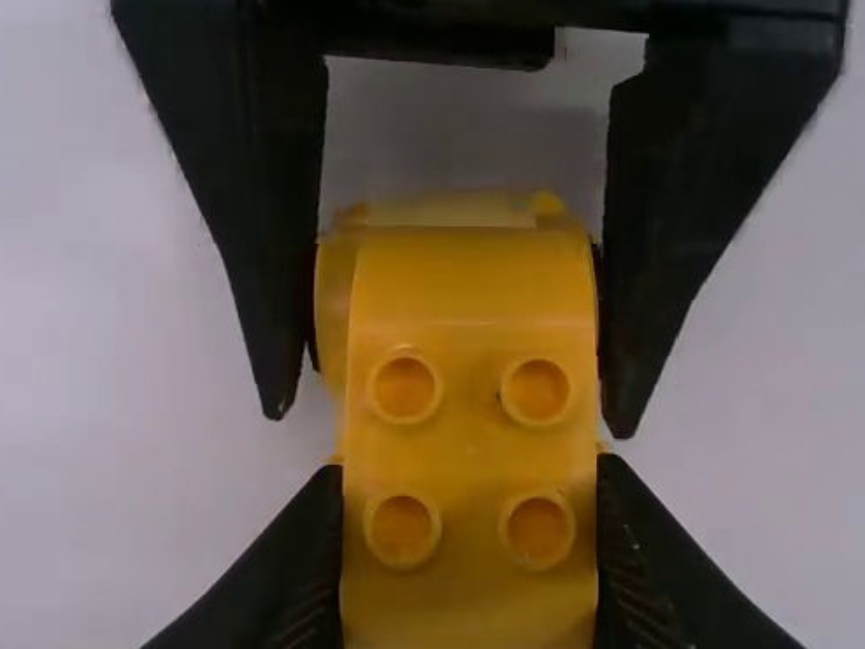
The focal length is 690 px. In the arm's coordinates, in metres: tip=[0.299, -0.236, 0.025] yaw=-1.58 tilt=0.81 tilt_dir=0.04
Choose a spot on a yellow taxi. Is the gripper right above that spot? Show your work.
Yellow taxi: pixel (471, 437)
Going straight down, the gripper lands at: (471, 498)
Gap right in the image: about 0.001 m
Gap up in the image: about 0.007 m
Image right, in the arm's axes = (cos(yaw), sin(yaw)) = (cos(-1.58), sin(-1.58)) = (-0.009, -1.000)
Image up, in the arm's axes = (-sin(yaw), cos(yaw)) = (1.000, -0.009)
Move = gap right * image right + gap up * image up = 0.001 * (-0.009, -1.000) + 0.007 * (1.000, -0.009) = (0.007, -0.001) m
New position = tip + move = (0.299, -0.236) + (0.007, -0.001) = (0.306, -0.237) m
Distance to move = sqrt(0.007^2 + (-0.001)^2) = 0.007 m
Lined up (within 0.02 m)? 0.007 < 0.02, so yes
